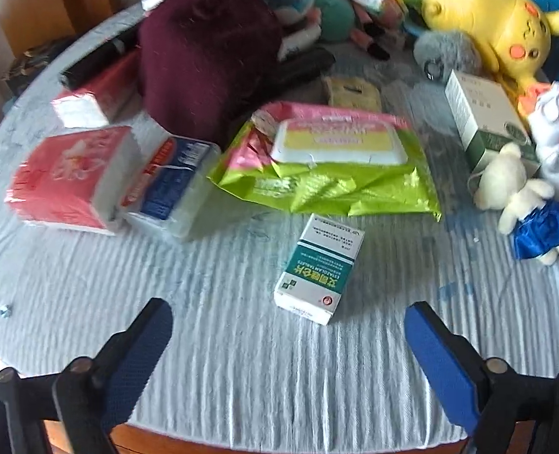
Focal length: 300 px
> Distance of the surface at column 38, row 283 from the lens?
212 mm
> what's the real distance the surface at column 146, row 201 to the surface at column 527, row 354
320 mm
> Say whether the surface at column 294, row 453 is located less than 70 mm from the camera that shot this. Reply YES or NO.
NO
> What distance is the surface at column 146, row 201 from the camera at?
209 mm
> Report the depth value at the surface at column 458, row 320.
185 mm
> Compared with the surface at column 118, row 77, is the surface at column 527, row 354 farther from the camera? Reply YES or NO.
NO
> Depth of the surface at column 265, row 372 from the viewer?
179 mm
> Please give distance of the surface at column 294, row 453 from the surface at column 265, row 372.
59 mm
